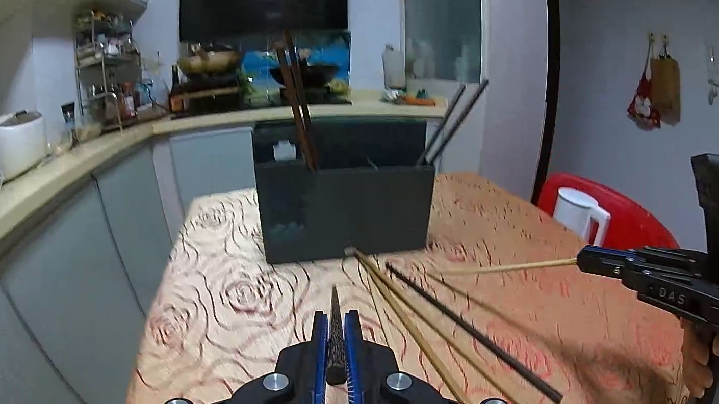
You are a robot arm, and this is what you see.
**Question:** At a 0.41 m opening, is the dark utensil holder located at (376, 207) narrow enough for the gripper fingers?
**Answer:** yes

**Question:** In the picture, is the dark utensil holder located at (376, 207) further left or further right than the dark chopstick located at (540, 383)?
**Answer:** left

**Question:** To reach the dark utensil holder located at (376, 207) in this image, which way should the pale bamboo chopstick located at (452, 342) go vertically?
**Answer:** up

**Question:** would the dark chopstick located at (540, 383) travel farther from the camera or closer to it on its way to the dark utensil holder located at (376, 207)?
**Answer:** farther

